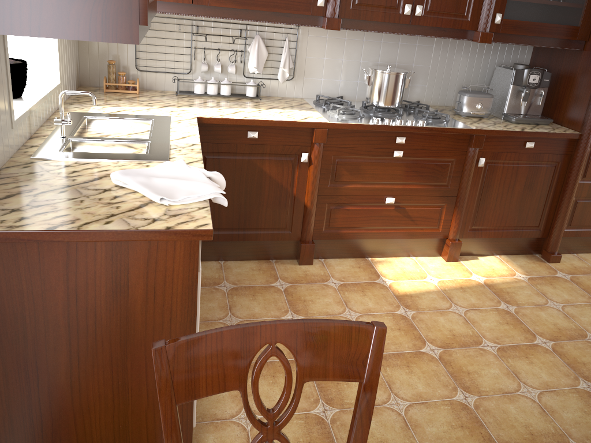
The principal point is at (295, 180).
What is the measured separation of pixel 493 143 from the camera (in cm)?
285

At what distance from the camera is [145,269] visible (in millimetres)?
1306

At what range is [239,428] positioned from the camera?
5.66 feet

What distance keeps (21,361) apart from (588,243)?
3273 mm

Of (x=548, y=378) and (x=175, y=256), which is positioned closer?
(x=175, y=256)

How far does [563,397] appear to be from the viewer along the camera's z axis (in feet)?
6.63

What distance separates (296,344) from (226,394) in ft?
4.15

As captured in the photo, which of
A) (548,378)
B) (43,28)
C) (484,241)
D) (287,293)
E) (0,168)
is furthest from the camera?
(484,241)

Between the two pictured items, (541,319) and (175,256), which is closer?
(175,256)

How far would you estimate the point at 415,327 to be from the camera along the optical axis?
93.2 inches

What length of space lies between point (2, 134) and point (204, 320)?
1.15m

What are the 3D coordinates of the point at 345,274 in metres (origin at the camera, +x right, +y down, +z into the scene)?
(0.27, 0.51, 2.77)

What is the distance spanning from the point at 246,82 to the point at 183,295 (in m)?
1.80

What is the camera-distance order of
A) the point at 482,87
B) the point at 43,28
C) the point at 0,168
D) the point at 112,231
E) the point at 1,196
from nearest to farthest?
the point at 43,28 < the point at 112,231 < the point at 1,196 < the point at 0,168 < the point at 482,87

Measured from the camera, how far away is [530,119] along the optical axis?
9.80 ft

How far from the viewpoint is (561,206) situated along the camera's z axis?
10.0 ft

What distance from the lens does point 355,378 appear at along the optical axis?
769 millimetres

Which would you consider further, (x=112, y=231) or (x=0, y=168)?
(x=0, y=168)

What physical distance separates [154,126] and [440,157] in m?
1.54

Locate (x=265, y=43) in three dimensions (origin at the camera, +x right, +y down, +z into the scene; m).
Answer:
(-0.18, -0.80, 2.97)

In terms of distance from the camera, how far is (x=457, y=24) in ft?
8.83

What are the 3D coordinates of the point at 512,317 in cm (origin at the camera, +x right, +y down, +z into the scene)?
(108, 68, 253)

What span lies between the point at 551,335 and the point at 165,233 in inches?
78.9
